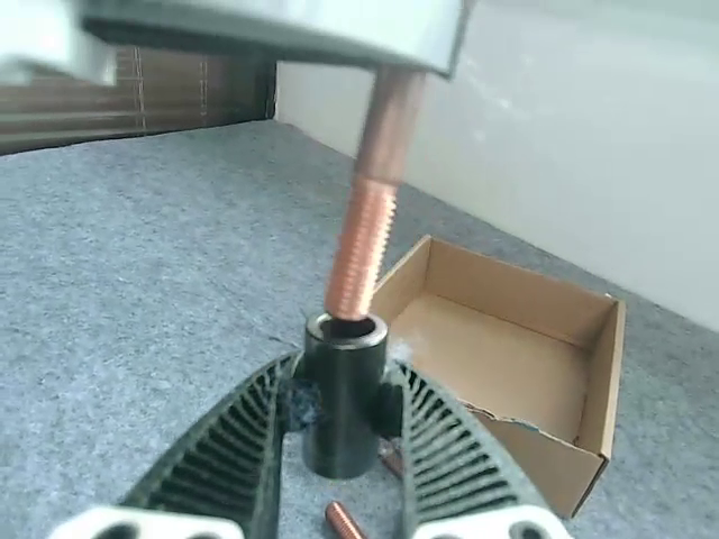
Prompt: Find the distance between the spot at pixel (543, 376) and the camera. Measure in cm. Round it. Just the number.
Response: 35

Prompt: how far between the black sleeve at (339, 421) and the spot at pixel (158, 442)
Measure in cm. Round it. Just the number.
Response: 20

Prompt: Report the point-to-point distance between the spot at pixel (302, 79) and the spot at pixel (38, 307). Measure in cm. Round it. Just the number.
Response: 49

